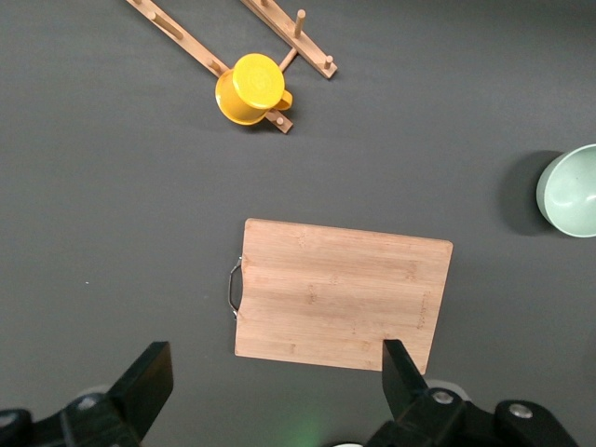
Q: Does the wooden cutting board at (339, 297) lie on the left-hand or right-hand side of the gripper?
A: right
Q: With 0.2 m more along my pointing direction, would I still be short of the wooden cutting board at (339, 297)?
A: yes
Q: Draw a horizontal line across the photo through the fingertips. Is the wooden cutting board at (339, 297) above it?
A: yes
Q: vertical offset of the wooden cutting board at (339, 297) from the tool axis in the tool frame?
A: 0.089 m down
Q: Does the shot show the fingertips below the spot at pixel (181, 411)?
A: no
